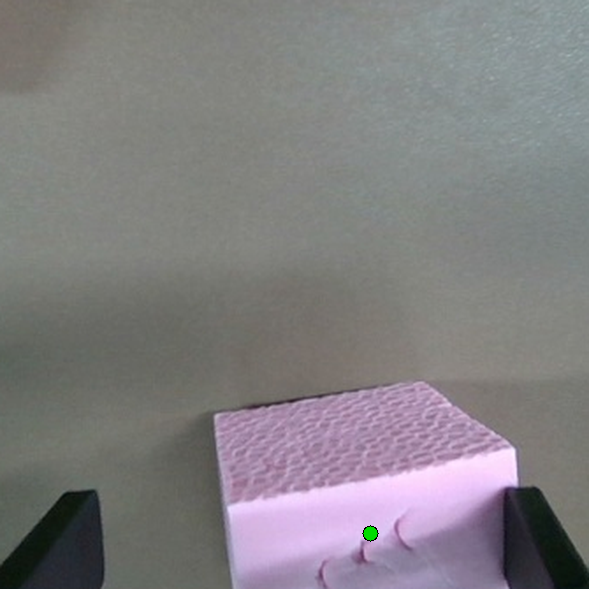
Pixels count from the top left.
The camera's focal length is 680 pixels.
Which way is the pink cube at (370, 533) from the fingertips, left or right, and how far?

1.5 centimetres to the right.

